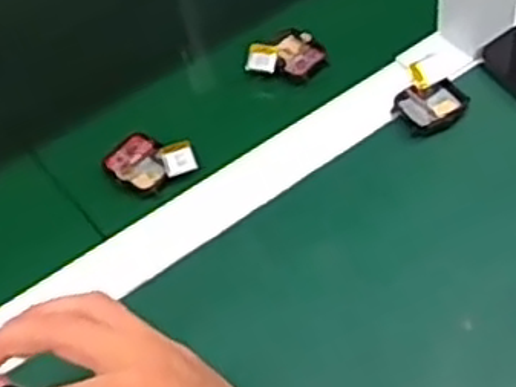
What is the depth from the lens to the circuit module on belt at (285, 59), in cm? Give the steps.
Edges: (248, 48), (327, 64)
Actual size parallel to the image plane ≈ 5.8 cm
Size in the image = √((327 − 248)² + (64 − 48)²) = 81 px
Focal length ≈ 900 px
Distance from the camera = focal length × actual size / size in the image = 900 × 5.8 / 81 = 64.4 cm
